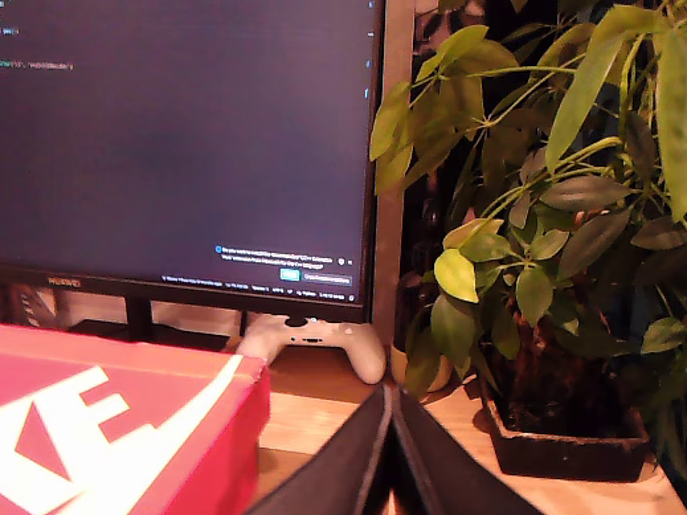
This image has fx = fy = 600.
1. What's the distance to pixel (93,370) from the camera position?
42.6 cm
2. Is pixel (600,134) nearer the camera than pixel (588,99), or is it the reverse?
pixel (588,99)
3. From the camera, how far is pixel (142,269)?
54.2 cm
